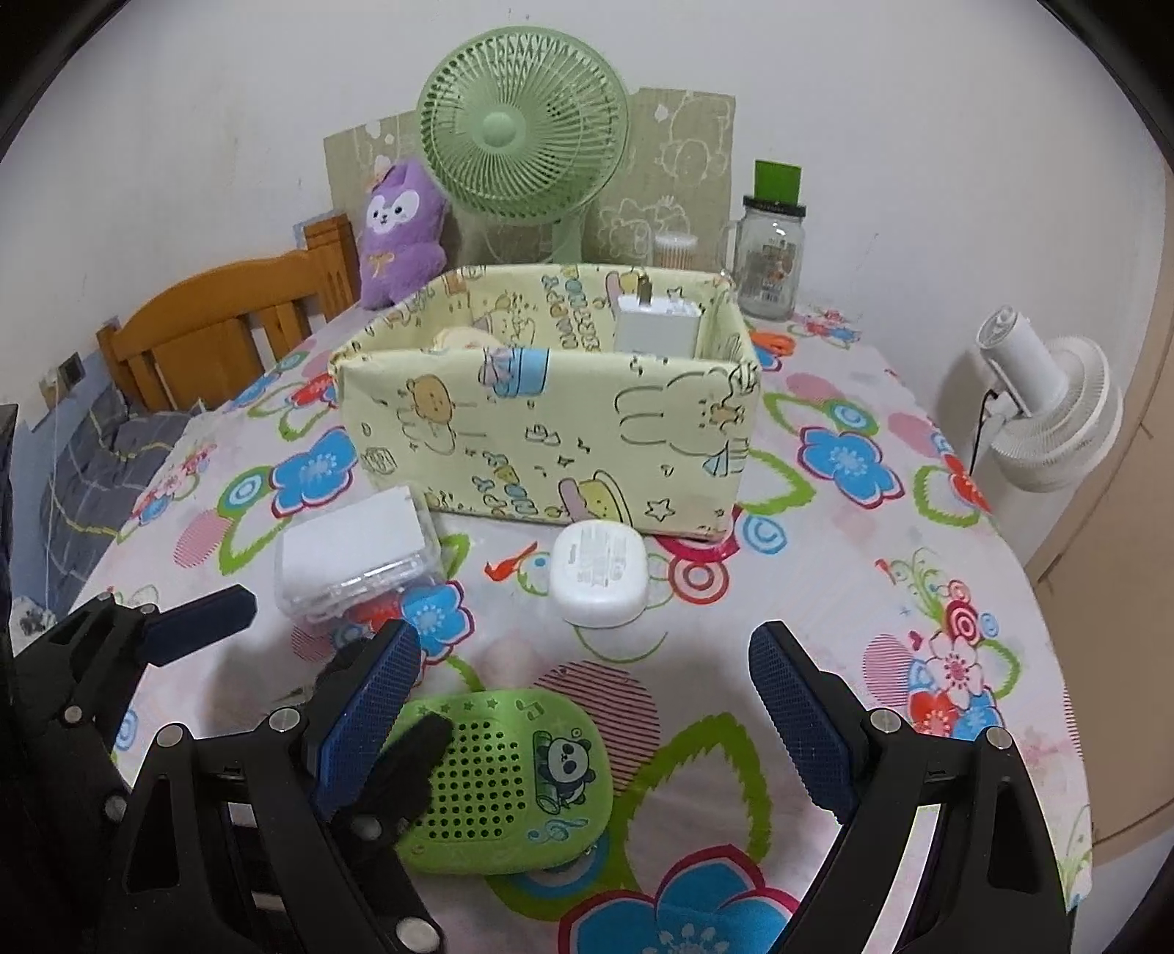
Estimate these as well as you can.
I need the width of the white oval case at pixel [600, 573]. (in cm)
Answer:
about 4 cm
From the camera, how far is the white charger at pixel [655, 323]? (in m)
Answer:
about 0.23 m
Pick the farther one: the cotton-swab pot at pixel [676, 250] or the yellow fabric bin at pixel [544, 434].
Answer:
the cotton-swab pot
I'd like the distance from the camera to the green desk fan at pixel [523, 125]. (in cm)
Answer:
about 29 cm
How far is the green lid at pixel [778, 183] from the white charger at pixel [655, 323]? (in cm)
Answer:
about 31 cm
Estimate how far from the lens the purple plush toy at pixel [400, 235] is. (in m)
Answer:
about 0.47 m
